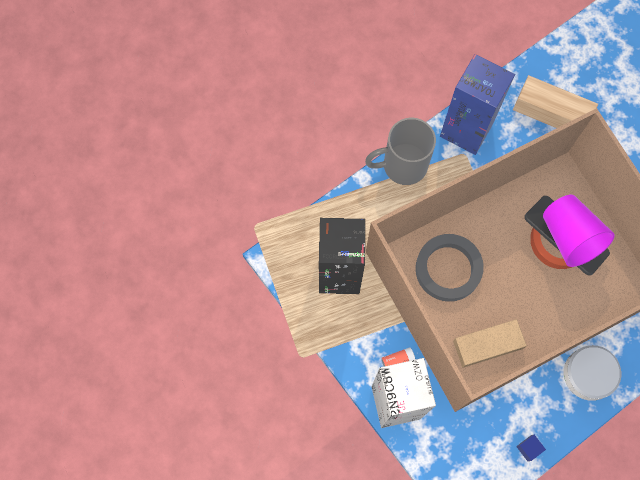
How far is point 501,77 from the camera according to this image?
144.0 cm

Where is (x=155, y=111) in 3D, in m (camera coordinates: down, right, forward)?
(-0.347, -0.444, 2.529)

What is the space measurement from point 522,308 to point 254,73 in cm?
127.3

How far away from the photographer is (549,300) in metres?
1.546

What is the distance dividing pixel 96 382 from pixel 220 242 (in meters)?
0.468

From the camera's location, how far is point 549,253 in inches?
60.74

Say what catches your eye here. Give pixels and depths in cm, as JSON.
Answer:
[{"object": "mug", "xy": [407, 146], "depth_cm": 161.9}]

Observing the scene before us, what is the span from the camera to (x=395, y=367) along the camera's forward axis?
130.3 cm

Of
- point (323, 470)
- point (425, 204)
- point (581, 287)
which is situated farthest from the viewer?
point (323, 470)

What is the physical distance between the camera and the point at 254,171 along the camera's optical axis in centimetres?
248.2

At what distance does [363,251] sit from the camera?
136.1 cm

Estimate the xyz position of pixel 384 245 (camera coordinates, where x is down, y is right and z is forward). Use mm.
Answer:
(8, 96, 1398)

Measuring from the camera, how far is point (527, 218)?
1.525 metres

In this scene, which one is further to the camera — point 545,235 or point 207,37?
point 207,37

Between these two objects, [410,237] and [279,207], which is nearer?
[410,237]

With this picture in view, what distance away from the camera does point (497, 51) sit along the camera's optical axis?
2578 mm

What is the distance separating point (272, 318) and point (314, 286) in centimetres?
83.5

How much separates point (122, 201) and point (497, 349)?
128.5 centimetres
